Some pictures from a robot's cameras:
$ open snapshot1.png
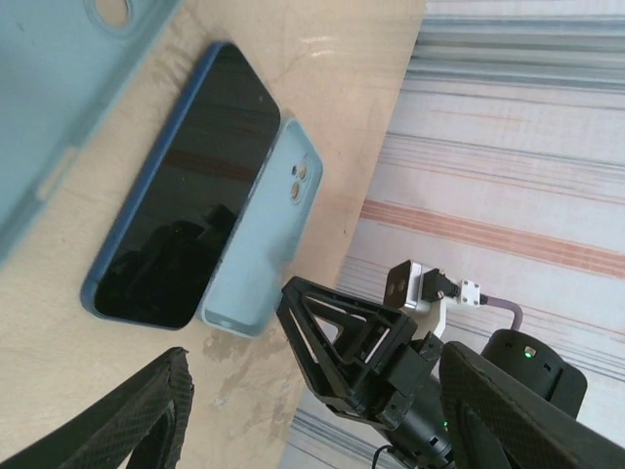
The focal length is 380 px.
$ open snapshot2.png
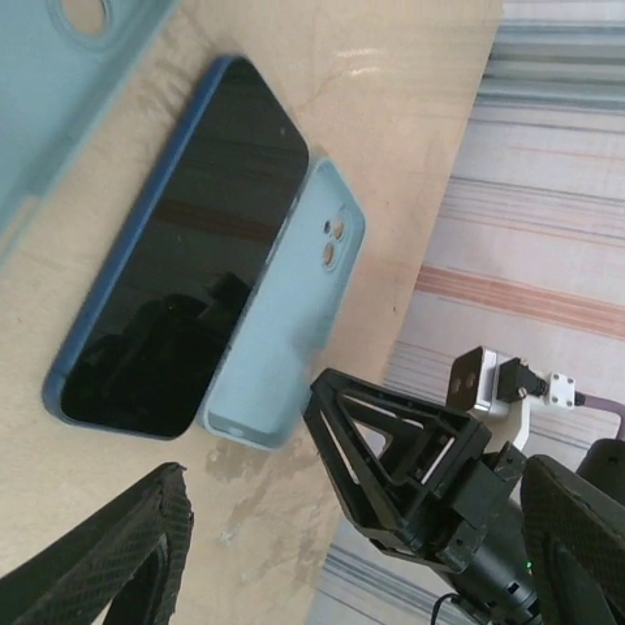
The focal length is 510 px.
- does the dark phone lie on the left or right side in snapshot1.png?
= left
